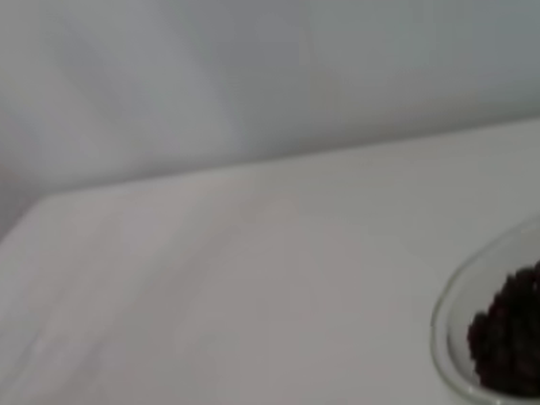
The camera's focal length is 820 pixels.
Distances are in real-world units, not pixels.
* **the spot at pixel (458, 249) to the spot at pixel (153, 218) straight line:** 33.0cm
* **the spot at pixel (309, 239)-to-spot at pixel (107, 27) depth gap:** 10.7cm
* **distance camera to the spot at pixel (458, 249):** 45.7cm
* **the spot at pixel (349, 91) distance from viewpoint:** 57.9cm
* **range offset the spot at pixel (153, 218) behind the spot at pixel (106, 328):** 9.6cm
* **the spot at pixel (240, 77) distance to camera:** 62.5cm
